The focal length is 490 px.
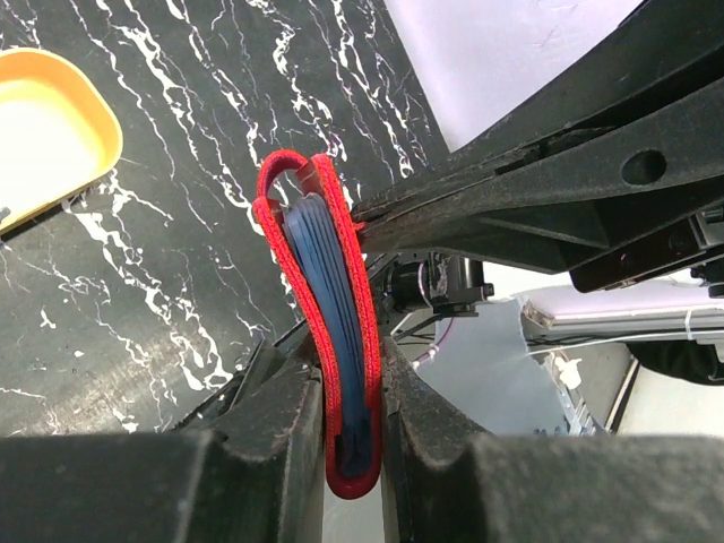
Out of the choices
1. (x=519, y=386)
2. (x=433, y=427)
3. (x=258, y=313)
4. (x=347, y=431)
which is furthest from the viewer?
(x=519, y=386)

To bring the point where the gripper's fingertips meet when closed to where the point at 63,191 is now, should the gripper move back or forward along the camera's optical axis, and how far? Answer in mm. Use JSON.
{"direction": "forward", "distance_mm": 210}

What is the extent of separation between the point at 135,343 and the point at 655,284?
2.413 feet

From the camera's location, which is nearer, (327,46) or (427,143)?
(327,46)

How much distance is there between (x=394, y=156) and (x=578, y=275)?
53.7 centimetres

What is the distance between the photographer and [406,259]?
0.64 metres

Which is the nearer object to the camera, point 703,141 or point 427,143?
point 703,141

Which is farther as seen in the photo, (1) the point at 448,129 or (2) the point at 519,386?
(2) the point at 519,386

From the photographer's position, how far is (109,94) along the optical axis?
42.6 centimetres

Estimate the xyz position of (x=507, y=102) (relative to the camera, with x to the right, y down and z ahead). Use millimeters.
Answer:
(212, -247, 714)

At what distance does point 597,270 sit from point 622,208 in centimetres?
2.7

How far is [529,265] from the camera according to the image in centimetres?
16.6

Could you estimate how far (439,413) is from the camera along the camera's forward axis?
8.1 centimetres

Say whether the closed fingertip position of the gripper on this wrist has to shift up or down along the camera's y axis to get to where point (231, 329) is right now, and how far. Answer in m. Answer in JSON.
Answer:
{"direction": "down", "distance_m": 0.038}

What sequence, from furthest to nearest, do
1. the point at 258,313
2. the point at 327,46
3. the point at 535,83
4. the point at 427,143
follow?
the point at 427,143 > the point at 535,83 > the point at 327,46 > the point at 258,313

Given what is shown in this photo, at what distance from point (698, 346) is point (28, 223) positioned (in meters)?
1.57

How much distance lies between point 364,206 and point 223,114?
0.41 meters

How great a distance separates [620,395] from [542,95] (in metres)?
3.46

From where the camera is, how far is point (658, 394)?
2.92m

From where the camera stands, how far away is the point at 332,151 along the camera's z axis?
1.973ft

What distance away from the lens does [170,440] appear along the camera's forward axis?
3.3 centimetres

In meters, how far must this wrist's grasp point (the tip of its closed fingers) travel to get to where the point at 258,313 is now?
0.36

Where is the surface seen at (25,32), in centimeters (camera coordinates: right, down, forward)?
(-27.0, -19.2, 38.9)

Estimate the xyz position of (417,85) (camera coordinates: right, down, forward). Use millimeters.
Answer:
(85, -283, 744)

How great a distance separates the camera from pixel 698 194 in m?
0.12

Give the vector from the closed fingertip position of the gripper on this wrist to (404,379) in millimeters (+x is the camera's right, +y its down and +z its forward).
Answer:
(11, 3, -51)

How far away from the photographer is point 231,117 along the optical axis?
1.673ft
